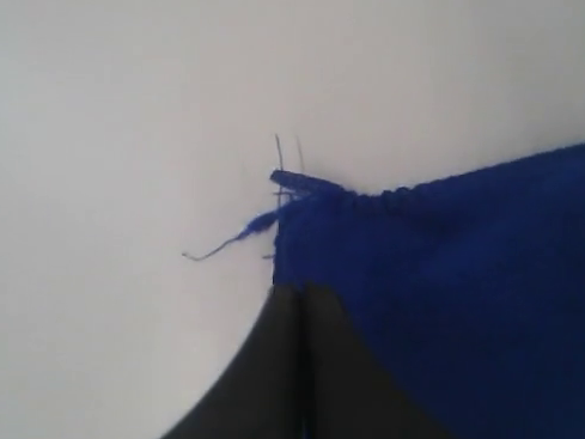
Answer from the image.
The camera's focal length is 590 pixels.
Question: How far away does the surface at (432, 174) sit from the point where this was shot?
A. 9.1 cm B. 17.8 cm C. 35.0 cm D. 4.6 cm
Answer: B

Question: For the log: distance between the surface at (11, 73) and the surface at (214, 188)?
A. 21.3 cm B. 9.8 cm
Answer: B

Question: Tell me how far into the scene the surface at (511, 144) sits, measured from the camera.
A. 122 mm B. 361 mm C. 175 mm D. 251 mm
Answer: C

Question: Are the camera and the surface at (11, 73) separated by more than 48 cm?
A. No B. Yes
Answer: A

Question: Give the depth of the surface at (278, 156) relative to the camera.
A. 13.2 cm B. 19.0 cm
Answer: B

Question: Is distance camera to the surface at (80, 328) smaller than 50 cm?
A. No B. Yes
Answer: B

